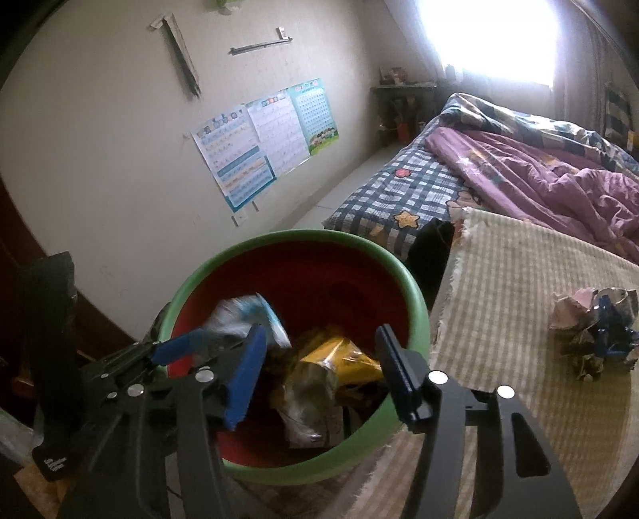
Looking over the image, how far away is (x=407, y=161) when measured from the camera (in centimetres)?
109.7

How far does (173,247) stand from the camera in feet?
3.851

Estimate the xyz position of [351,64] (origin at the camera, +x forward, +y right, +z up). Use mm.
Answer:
(1674, 295, 1907)

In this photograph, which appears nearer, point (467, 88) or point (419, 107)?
point (467, 88)

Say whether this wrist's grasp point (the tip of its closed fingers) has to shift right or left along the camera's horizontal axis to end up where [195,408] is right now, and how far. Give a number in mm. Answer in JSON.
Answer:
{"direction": "left", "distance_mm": 39}

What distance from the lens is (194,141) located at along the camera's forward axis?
1.048m

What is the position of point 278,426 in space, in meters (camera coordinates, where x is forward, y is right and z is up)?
(0.294, -0.059, -0.223)

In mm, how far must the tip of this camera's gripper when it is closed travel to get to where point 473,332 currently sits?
149

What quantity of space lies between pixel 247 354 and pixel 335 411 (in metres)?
0.212

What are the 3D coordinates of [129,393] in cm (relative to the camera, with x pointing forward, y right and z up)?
(6.1, -7.0, -4.6)

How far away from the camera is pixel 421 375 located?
0.077m

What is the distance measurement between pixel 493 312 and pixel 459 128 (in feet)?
4.851

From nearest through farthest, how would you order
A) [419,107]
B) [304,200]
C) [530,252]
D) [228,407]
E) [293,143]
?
[228,407]
[530,252]
[293,143]
[304,200]
[419,107]

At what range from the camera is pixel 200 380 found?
0.071 meters

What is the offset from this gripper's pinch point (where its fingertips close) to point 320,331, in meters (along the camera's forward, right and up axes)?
(0.206, 0.000, -0.049)

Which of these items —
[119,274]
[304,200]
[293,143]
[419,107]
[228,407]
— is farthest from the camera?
[419,107]

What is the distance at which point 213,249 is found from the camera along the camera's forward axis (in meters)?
1.374

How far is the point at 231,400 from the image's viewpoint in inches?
2.70

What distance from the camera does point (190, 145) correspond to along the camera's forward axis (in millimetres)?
1044

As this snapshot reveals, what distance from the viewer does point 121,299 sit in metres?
0.988

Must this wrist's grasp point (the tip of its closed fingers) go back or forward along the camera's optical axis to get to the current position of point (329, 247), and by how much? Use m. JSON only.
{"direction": "forward", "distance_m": 0.122}

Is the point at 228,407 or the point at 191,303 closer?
the point at 228,407

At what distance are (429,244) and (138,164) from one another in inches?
50.75

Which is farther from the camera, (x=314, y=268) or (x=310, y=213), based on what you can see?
(x=310, y=213)

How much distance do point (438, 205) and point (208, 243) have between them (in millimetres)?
1216

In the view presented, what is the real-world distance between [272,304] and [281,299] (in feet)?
0.046

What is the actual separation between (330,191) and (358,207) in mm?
1196
